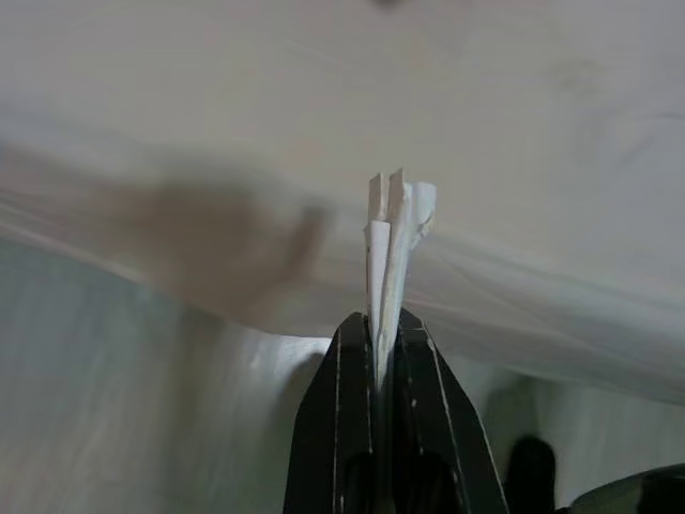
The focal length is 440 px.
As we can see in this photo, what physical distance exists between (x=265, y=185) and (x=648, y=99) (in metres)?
0.190

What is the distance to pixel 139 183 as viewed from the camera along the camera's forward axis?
0.670 feet

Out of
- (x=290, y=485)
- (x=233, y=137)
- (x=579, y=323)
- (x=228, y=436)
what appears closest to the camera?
(x=290, y=485)

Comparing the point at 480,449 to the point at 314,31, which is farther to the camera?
the point at 314,31

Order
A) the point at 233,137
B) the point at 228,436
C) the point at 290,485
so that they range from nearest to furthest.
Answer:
the point at 290,485
the point at 233,137
the point at 228,436

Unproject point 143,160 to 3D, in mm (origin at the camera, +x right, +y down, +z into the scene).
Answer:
(-89, -43, 192)

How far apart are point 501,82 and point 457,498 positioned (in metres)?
0.190

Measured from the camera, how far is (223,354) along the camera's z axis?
0.606 m

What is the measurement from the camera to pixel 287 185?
193 millimetres

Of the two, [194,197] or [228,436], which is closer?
[194,197]

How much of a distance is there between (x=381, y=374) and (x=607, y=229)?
0.167 m

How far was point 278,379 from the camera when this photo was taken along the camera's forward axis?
0.614 metres

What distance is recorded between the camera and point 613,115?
0.683 feet

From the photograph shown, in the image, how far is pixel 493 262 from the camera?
20.6cm

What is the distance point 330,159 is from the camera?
189 millimetres

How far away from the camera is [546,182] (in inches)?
7.82

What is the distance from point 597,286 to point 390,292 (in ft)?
0.538

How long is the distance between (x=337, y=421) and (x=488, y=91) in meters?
0.179

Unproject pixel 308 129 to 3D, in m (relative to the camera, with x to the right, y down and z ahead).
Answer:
(-0.016, -0.055, 0.189)

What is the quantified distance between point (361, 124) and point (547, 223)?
9.5cm

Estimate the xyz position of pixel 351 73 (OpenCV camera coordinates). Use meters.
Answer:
(0.003, -0.081, 0.194)

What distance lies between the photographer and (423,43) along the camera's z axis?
20.0 centimetres
